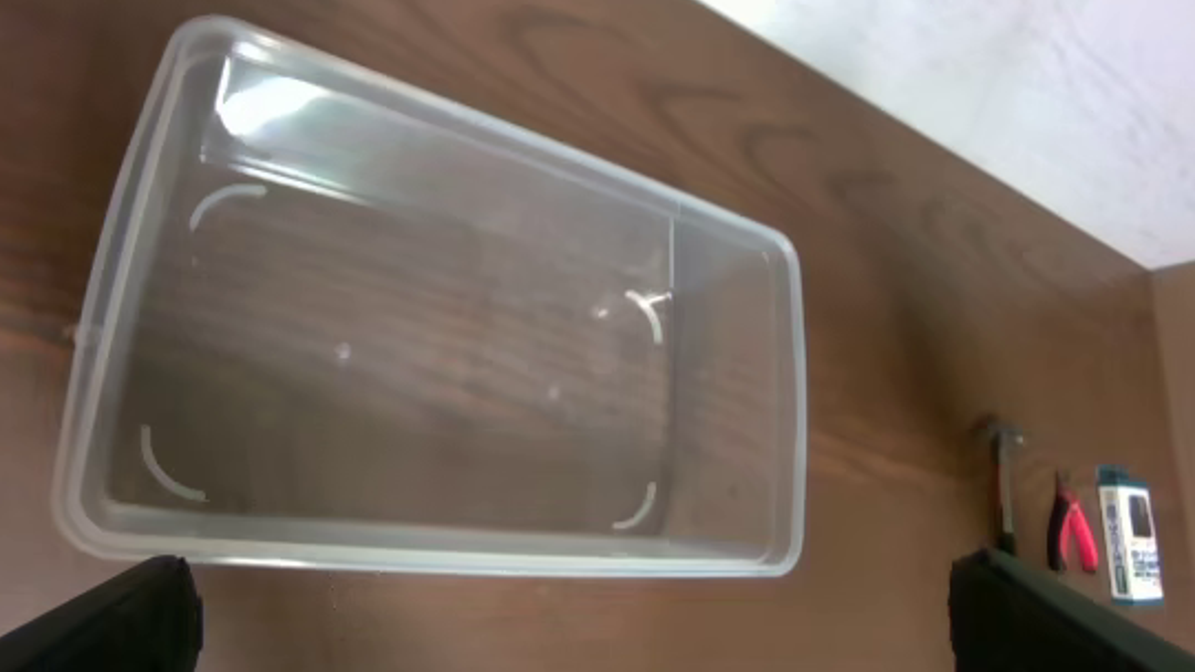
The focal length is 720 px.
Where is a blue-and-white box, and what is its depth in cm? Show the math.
Pixel: (1129, 536)
Endpoints: (1122, 469), (1138, 603)
Apparent size = sqrt((1138 - 1122)^2 + (603 - 469)^2) = 135 px
Real size: about 14.1 cm
Distance from the camera = focal length * real size / apparent size = 720 * 14.1 / 135 = 75.2 cm
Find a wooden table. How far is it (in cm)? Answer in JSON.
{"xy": [931, 332], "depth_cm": 66.0}
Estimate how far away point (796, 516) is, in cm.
37.1
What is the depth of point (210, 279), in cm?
32.6
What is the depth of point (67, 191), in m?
0.30
